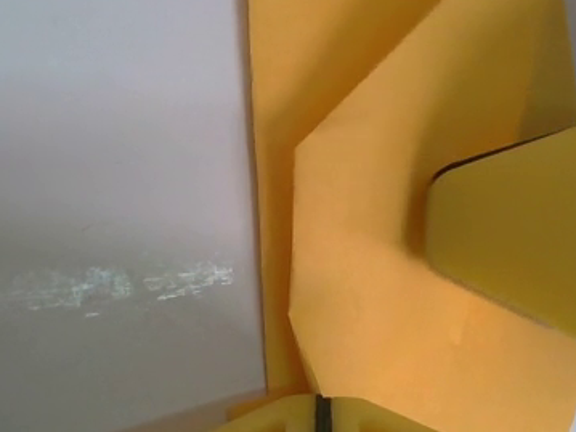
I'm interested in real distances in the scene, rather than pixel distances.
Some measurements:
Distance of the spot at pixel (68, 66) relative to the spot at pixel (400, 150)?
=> about 5.4 cm
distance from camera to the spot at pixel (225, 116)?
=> about 9.7 cm
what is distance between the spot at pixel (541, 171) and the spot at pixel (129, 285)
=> about 5.7 cm
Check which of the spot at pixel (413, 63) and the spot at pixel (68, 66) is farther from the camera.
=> the spot at pixel (413, 63)
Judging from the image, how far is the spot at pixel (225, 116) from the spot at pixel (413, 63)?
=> about 3.6 cm
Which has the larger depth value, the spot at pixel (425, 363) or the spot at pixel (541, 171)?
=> the spot at pixel (425, 363)
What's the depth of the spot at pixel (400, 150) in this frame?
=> about 10.7 cm
